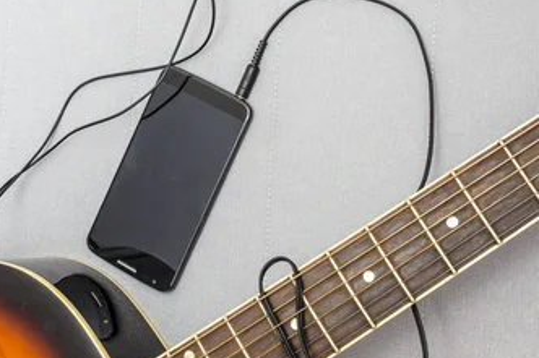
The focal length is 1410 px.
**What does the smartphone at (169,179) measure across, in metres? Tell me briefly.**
The smartphone at (169,179) is approximately 0.066 m in width.

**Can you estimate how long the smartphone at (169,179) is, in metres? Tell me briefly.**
From one end to the other, the smartphone at (169,179) is roughly 0.138 m.

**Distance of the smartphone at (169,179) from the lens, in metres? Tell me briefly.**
Relative to the camera, the smartphone at (169,179) sits at a depth of 0.936 m.

